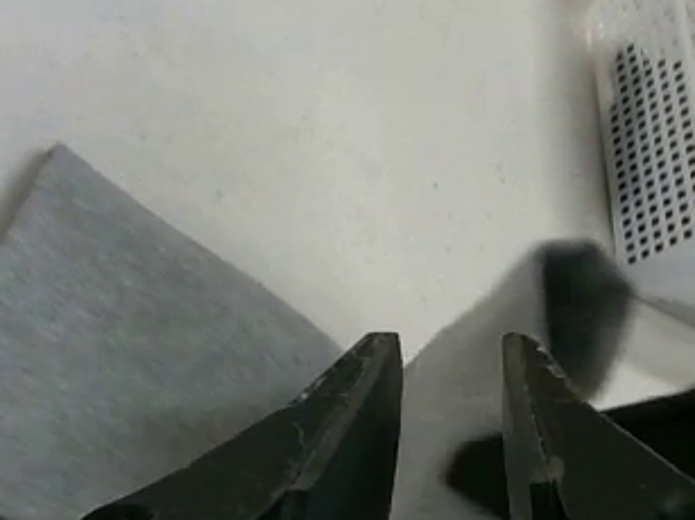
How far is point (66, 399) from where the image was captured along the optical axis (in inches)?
12.98

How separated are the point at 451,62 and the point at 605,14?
0.225 metres

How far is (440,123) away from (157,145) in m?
0.214

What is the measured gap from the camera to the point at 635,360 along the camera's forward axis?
64.6 centimetres

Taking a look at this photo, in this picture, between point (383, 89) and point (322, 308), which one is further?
point (383, 89)

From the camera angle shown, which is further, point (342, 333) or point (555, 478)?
point (342, 333)

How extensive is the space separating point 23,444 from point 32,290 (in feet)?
0.179

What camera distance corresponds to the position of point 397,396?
0.149m

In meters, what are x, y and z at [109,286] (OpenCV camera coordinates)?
(-0.090, 0.010, 0.356)

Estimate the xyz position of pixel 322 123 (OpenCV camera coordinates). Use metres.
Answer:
(-0.012, -0.072, 0.471)

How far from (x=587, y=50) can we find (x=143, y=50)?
46.0 cm

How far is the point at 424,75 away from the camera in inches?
21.72

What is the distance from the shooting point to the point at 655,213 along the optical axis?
62.6cm

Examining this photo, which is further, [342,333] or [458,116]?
[458,116]

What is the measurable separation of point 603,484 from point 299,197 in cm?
37.0

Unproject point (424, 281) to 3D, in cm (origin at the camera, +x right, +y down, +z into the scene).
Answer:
(4.4, 1.2, 49.3)

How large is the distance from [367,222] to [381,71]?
10.3 centimetres

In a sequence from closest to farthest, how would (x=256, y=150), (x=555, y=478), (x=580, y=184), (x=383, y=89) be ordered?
(x=555, y=478) → (x=256, y=150) → (x=383, y=89) → (x=580, y=184)

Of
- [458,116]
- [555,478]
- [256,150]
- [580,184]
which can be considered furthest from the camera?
[580,184]

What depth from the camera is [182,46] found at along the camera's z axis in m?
0.418

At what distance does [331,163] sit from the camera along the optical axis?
1.529 feet

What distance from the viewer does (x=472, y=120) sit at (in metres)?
0.577

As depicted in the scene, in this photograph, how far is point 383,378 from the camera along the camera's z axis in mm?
132
